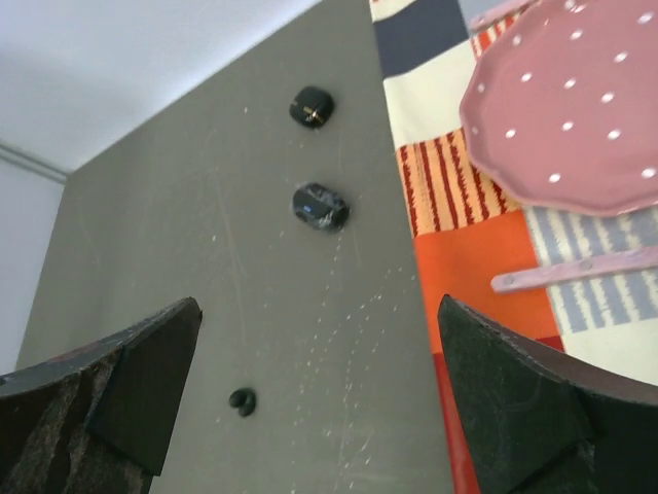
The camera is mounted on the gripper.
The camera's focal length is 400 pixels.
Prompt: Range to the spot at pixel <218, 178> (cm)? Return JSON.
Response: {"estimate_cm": 53.6}

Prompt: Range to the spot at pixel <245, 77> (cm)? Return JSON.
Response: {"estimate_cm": 58.2}

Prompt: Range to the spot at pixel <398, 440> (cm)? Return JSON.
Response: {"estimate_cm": 29.2}

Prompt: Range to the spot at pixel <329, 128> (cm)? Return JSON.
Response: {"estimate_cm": 44.3}

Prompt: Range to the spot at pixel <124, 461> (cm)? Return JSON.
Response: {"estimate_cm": 9.4}

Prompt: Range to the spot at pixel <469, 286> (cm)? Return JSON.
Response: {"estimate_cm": 29.2}

